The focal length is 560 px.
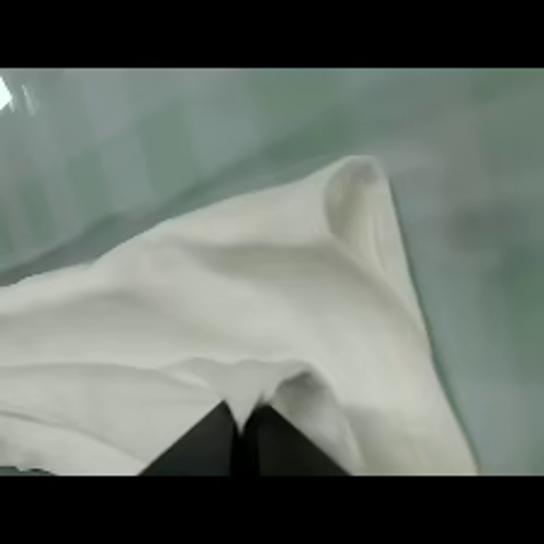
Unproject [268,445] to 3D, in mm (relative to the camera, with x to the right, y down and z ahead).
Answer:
(9, 39, 149)

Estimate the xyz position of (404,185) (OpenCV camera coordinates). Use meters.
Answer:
(0.054, -0.037, 0.178)

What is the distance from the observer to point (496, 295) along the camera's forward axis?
168 mm

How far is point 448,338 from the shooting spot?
0.18m

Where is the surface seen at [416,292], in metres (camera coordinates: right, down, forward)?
(0.060, -0.003, 0.187)

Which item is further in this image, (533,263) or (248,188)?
(248,188)

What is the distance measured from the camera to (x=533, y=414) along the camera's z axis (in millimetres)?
172

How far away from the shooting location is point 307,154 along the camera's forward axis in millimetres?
200

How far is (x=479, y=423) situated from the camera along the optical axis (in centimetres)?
18.6

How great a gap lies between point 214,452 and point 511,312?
97 mm

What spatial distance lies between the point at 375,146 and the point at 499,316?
6.6 cm

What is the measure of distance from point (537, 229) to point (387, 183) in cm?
4.7

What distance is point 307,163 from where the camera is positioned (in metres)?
0.20

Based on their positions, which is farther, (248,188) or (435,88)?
(248,188)

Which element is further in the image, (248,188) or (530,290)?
(248,188)

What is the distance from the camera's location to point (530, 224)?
155mm

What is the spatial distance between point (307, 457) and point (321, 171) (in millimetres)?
102

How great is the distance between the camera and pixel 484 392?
0.593 ft

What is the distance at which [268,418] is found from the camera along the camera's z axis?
166 mm

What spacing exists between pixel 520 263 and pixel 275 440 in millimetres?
86

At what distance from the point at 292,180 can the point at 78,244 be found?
0.18m
